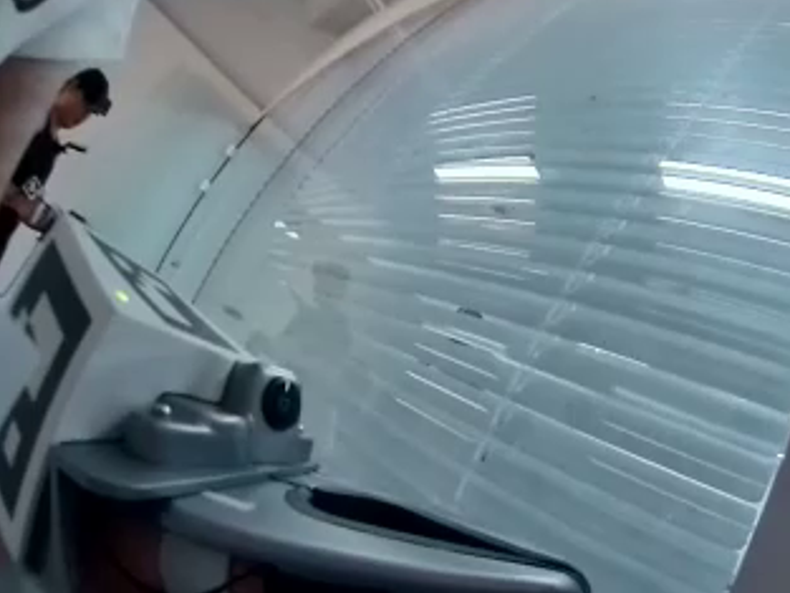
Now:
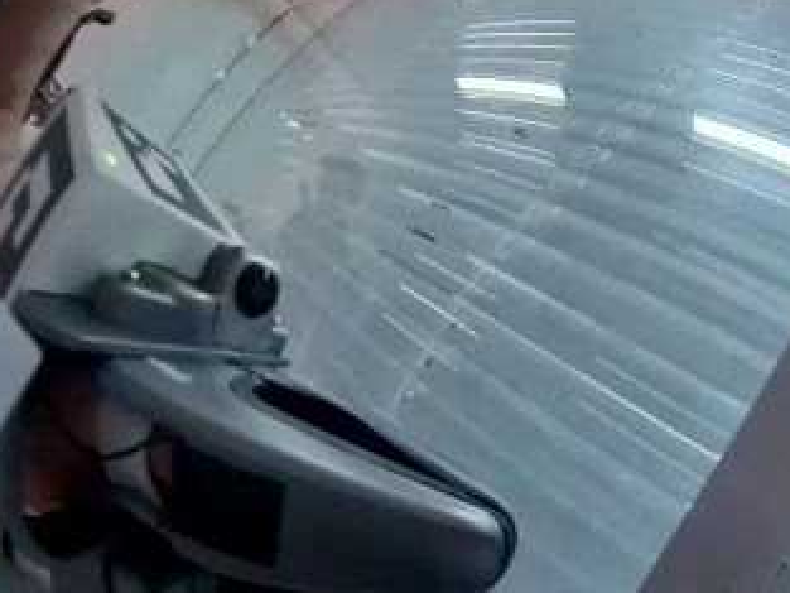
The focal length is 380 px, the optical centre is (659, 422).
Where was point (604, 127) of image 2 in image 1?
[582, 197]
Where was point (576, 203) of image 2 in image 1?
[581, 284]
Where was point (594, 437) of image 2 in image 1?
[644, 504]
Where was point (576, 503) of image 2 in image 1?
[639, 565]
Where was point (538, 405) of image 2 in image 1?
[587, 482]
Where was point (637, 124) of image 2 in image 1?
[613, 191]
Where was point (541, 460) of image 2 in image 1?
[600, 532]
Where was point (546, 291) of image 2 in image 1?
[572, 375]
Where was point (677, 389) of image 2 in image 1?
[711, 449]
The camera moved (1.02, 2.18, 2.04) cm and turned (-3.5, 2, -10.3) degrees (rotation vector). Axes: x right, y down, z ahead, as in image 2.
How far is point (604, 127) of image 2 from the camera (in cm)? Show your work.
Match in image 1: (582, 197)
Lens distortion: too large to triangulate
Depth by eye: about 22.9 cm
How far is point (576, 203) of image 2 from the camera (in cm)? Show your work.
Match in image 1: (581, 284)
Lens distortion: too large to triangulate
Depth by eye: about 21.8 cm
